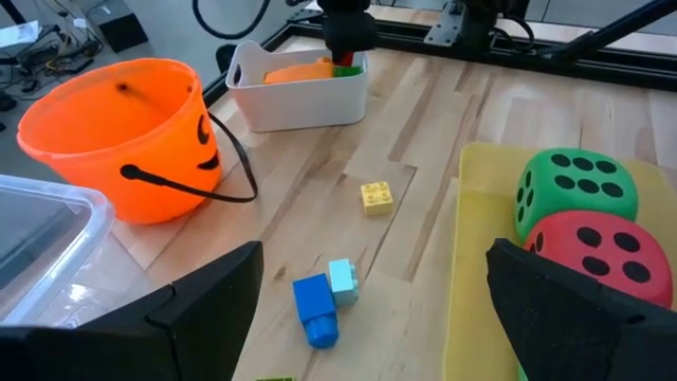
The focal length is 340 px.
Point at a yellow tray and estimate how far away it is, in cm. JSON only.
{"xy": [480, 360], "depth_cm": 28.8}
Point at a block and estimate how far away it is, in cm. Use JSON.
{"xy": [342, 270], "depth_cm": 32.1}
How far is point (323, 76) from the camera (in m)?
0.480
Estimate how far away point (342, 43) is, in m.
0.409
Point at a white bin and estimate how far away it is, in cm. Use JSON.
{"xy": [323, 102], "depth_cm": 47.5}
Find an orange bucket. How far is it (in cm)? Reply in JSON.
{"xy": [121, 121], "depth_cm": 44.3}
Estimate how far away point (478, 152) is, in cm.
37.0
